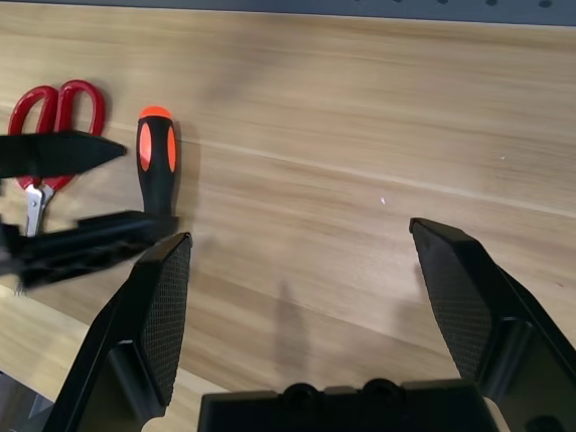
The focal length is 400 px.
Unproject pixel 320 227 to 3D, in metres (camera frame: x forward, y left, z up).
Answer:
(0.236, -0.019, -0.007)

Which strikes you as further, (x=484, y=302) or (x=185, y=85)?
(x=185, y=85)

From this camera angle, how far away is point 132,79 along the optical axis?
29.8cm

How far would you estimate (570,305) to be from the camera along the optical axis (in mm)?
189

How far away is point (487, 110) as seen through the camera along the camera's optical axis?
21.4 centimetres

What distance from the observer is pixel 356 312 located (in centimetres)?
22.0

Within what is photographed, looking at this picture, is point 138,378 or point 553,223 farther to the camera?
point 553,223

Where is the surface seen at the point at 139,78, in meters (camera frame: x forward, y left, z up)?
(0.297, 0.113, 0.105)

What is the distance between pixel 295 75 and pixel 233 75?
4.6 centimetres

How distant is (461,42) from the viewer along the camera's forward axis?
0.22m

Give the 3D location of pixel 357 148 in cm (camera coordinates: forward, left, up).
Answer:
(23.7, -4.2, 4.0)

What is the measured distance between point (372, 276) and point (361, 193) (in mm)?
48

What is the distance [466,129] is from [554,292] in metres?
0.09

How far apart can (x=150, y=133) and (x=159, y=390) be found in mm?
183

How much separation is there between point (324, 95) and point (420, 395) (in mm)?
213

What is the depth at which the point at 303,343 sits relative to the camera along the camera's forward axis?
0.22 metres

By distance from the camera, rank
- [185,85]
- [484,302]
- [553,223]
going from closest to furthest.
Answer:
[484,302] < [553,223] < [185,85]

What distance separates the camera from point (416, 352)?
207 millimetres

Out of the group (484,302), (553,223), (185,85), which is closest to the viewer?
(484,302)

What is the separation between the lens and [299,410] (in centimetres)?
6.3

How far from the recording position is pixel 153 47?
0.30m

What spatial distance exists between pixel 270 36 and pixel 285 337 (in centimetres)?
19.6

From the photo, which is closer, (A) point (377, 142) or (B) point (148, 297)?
(B) point (148, 297)
